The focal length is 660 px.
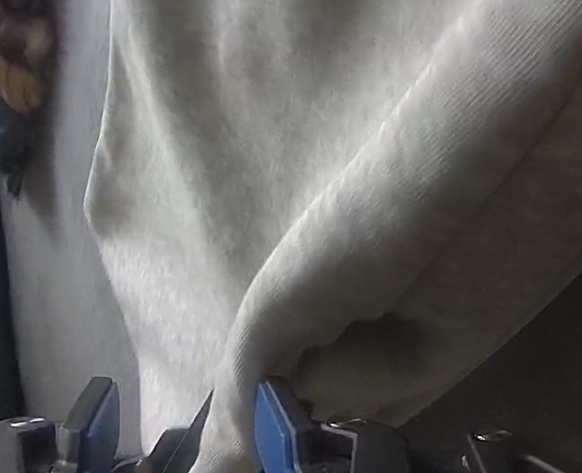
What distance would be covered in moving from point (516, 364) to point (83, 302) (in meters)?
0.41

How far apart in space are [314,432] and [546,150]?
0.200ft

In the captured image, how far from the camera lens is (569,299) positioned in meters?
0.14

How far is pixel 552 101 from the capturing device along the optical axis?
0.10 metres

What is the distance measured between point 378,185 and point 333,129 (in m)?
0.07

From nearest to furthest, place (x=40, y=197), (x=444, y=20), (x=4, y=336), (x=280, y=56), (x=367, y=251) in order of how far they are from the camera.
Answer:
1. (x=367, y=251)
2. (x=444, y=20)
3. (x=280, y=56)
4. (x=40, y=197)
5. (x=4, y=336)

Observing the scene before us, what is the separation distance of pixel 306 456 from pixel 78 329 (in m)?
0.47

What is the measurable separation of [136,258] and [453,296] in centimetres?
22.8

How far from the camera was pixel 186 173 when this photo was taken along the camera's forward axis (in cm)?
26.6

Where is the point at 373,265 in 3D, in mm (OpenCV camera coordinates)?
(15, 5, 124)

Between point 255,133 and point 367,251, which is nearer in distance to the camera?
point 367,251

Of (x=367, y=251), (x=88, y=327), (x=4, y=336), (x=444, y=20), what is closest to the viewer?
(x=367, y=251)

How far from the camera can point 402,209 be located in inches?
4.80

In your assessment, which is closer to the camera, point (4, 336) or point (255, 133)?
point (255, 133)

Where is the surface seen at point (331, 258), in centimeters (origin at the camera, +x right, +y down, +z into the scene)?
(0.8, 0.4, 12.7)

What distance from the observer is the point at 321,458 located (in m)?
0.10

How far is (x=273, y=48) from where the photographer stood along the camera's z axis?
7.98 inches

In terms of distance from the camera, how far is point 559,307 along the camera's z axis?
14.6cm

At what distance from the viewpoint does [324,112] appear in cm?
19.3

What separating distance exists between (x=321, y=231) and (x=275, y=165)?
9.4cm

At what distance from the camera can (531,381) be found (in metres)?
0.15

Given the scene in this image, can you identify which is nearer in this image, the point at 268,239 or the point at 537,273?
the point at 537,273

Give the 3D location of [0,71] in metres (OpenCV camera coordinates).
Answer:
(-0.258, -0.151, 0.553)
